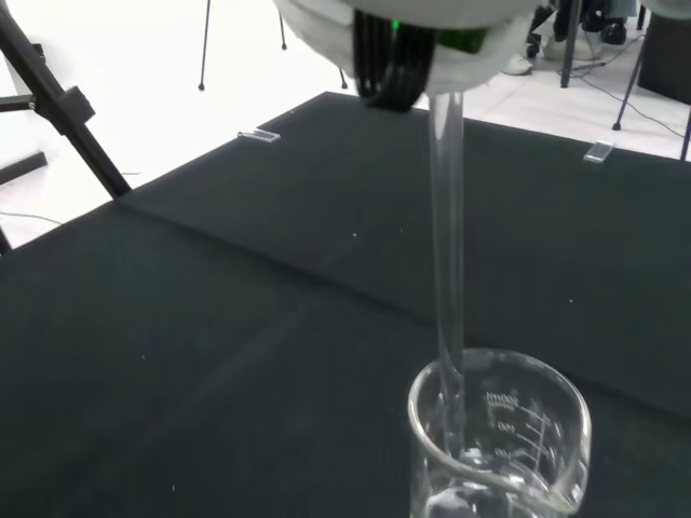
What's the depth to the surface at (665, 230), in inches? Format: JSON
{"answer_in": 21.0}
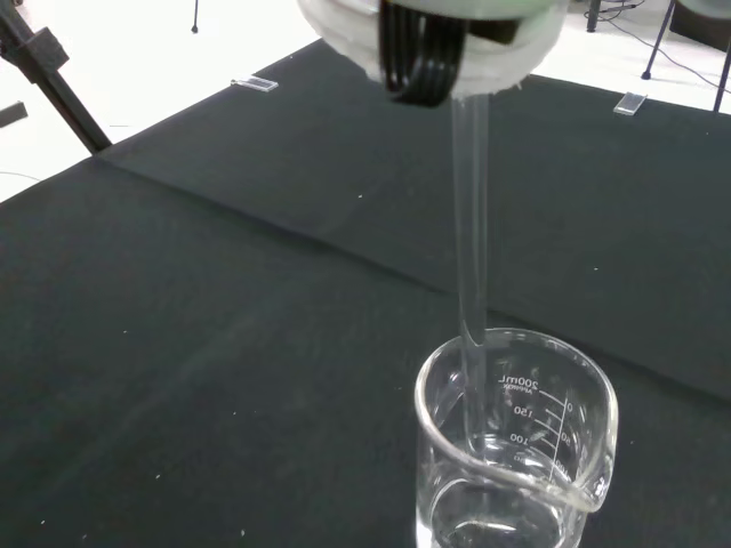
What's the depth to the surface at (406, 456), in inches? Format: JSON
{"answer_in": 13.3}
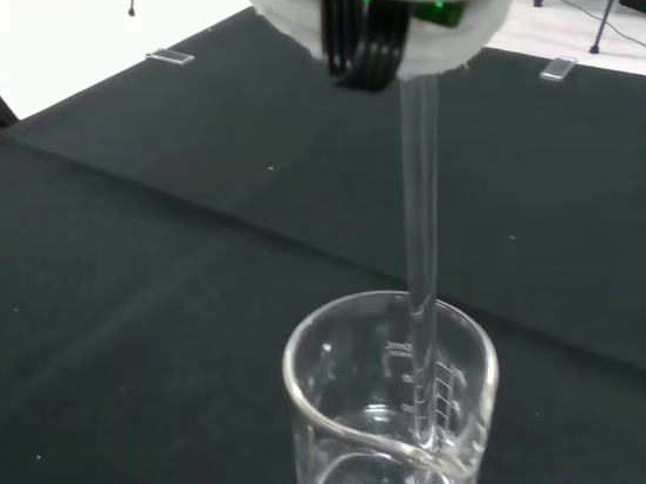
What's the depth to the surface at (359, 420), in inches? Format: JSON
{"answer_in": 10.7}
